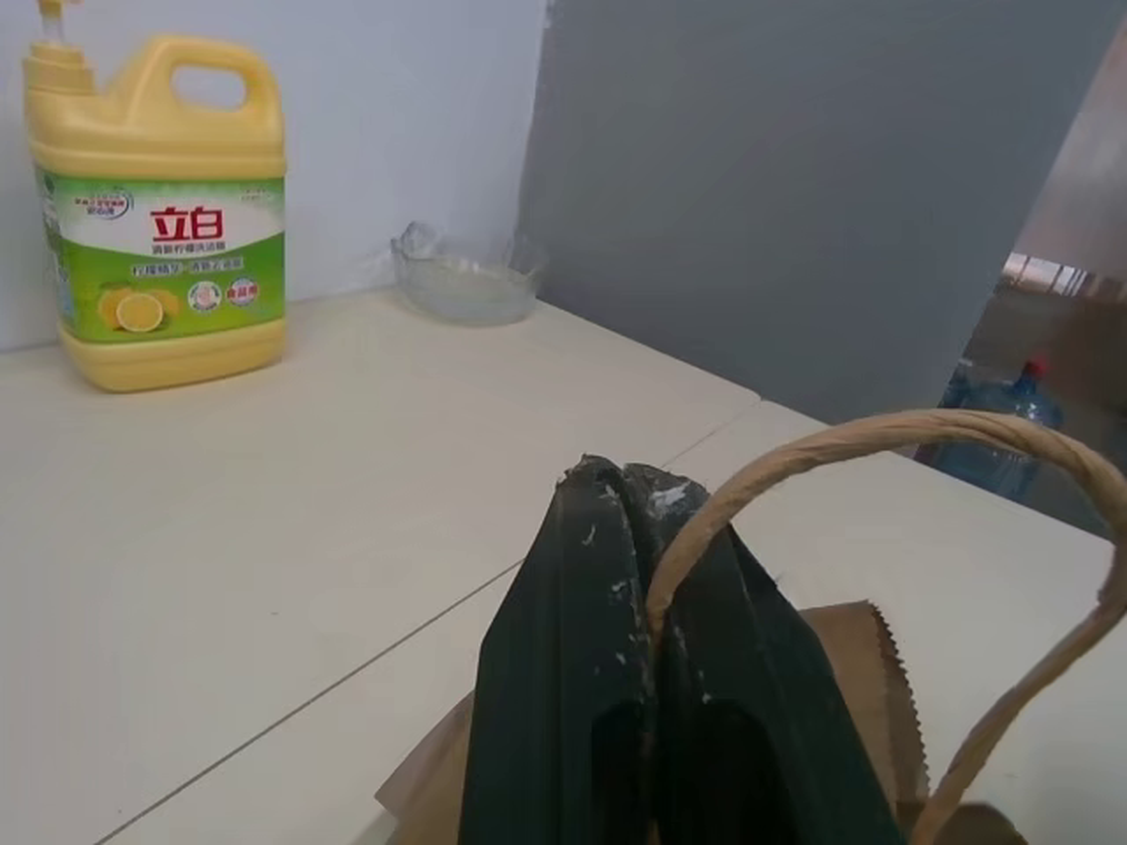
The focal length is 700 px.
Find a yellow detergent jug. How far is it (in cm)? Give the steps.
Location: (155, 210)
Opposite edges: (151, 39), (162, 386)
Size in the image = √((162 − 151)² + (386 − 39)²) = 347 px
Physical size ≈ 21.7 cm
Distance from the camera = focal length × physical size / size in the image = 700 × 21.7 / 347 = 43.8 cm
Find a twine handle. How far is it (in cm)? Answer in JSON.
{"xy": [881, 440], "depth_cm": 6.7}
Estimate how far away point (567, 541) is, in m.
0.073
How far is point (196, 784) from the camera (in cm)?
24.6
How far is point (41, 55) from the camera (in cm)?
37.9
